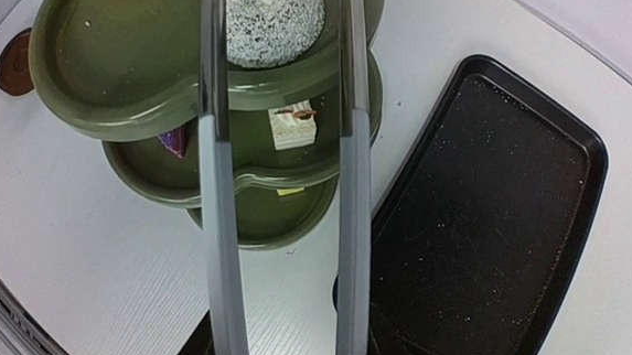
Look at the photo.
(1) Which side of the image is free of the black tray at (491, 228), left or right?
Solution: left
(2) A puck slides from the black tray at (491, 228) horizontally toward the left border of the image. Will it go over the image's central vertical line?
Solution: yes
